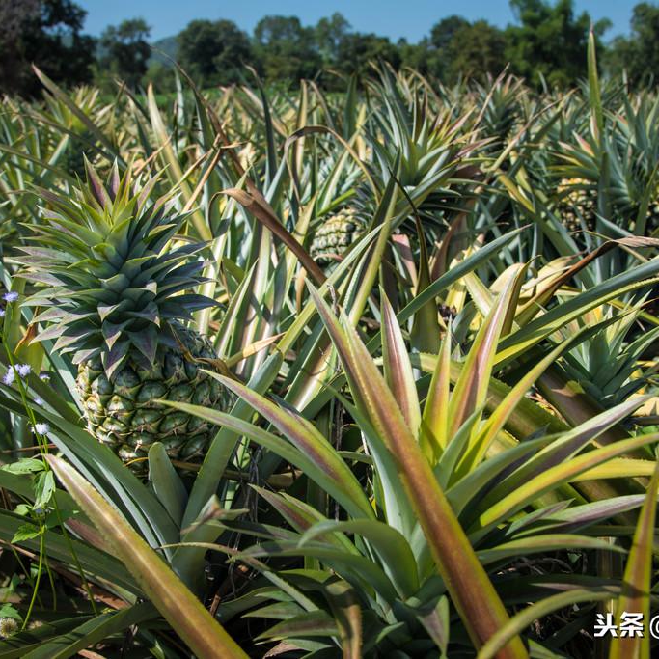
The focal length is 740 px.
- Would you say the unripe green pineapple near column 125, row 315 sits under 30 cm away from the camera?
= nope
- Would you say point column 196, row 433 sits under 200 cm away from the camera?
= yep
- Would you say point column 422, row 333 sits under 60 cm away from the camera?
= nope
- Would you say point column 256, row 321 sits under 190 cm away from the camera?
= yep
- Would you say point column 100, row 290 sits under 30 cm away from the camera?
= nope
